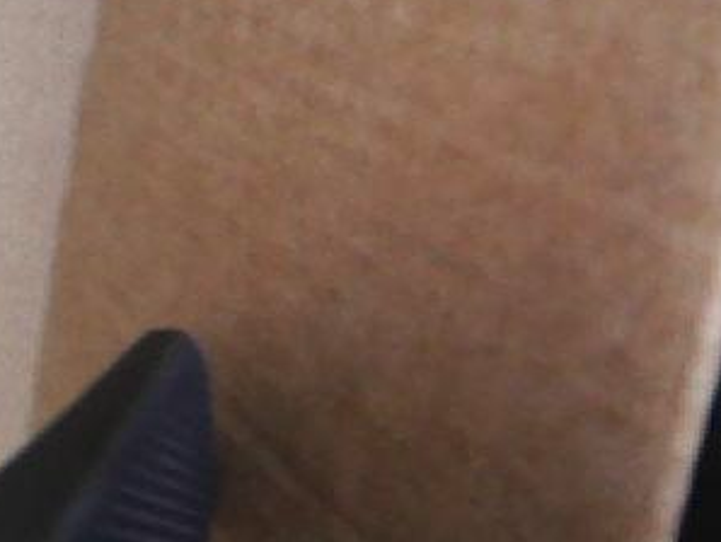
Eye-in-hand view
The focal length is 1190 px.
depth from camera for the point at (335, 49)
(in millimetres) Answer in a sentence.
Relative to the camera, the point at (335, 49) sits at a depth of 117 millimetres.
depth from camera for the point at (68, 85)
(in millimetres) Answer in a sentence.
Relative to the camera, the point at (68, 85) sits at a depth of 191 millimetres.
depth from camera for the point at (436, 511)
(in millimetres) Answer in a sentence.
Relative to the camera, the point at (436, 511) sits at a depth of 107 millimetres.
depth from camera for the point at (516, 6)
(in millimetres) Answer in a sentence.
Relative to the camera, the point at (516, 6) sits at a depth of 95 millimetres.
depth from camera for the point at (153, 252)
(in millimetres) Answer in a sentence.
Relative to the camera, the point at (153, 252) sits at a depth of 153 millimetres.
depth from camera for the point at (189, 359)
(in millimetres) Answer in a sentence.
Relative to the camera, the point at (189, 359) sits at a depth of 115 millimetres.
